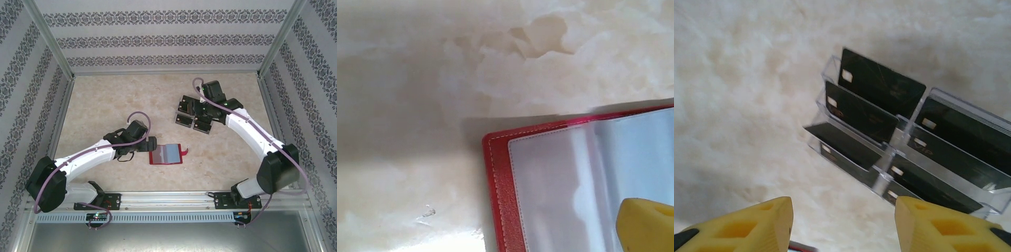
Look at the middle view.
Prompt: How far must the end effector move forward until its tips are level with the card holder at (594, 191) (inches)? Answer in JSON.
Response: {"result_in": 3.0}

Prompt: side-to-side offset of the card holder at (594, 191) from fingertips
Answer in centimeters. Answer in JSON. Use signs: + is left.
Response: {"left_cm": -7.9}

